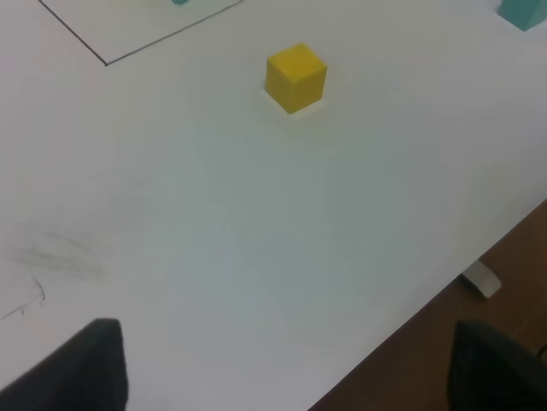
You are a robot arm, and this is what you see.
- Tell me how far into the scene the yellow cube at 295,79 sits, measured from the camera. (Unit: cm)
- 45 centimetres
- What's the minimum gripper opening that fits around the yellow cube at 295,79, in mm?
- 59 millimetres
